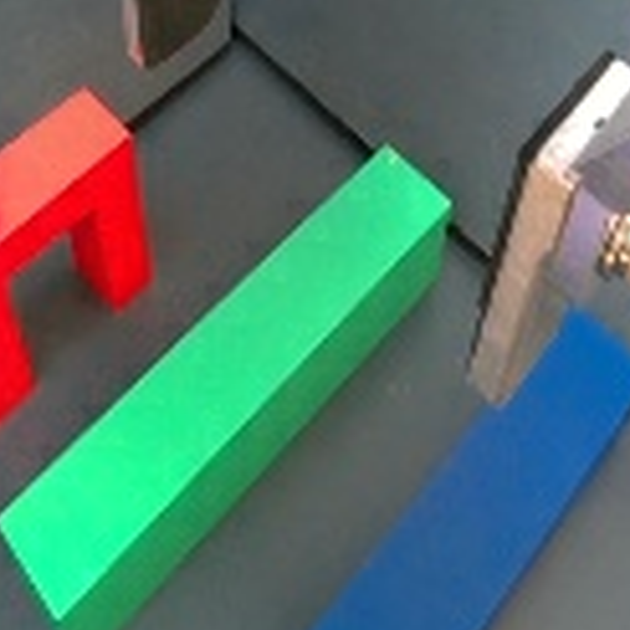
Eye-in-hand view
Camera-to-spot at pixel 453,366 range (inches)? A rough figure will do. Use a full sentence. The distance between the lens and the spot at pixel 453,366 is 14 in.
Let me know the depth of the spot at pixel 115,458. [inches] A rough figure will do. Use a full sentence. In camera coordinates, the spot at pixel 115,458 has a depth of 11 in.
Can you tell how far the spot at pixel 17,243 is from the camera (inches)? A rough figure will do. Use a full sentence. The scene depth at the spot at pixel 17,243 is 11 in.
The spot at pixel 115,458 from the spot at pixel 151,386, distance (inches)? A rough figure will do. Use a full sentence. The segment joining the spot at pixel 115,458 and the spot at pixel 151,386 has a length of 1 in.
If I'm looking through this camera, how far away is the spot at pixel 335,140 (inches)? A rough figure will do. Use a full sentence. The spot at pixel 335,140 has a depth from the camera of 16 in.
